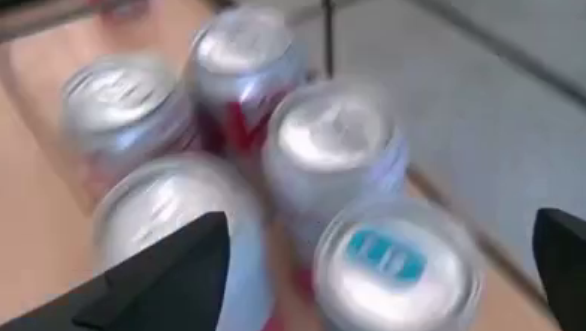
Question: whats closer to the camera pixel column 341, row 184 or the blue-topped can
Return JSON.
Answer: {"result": "blue-topped can"}

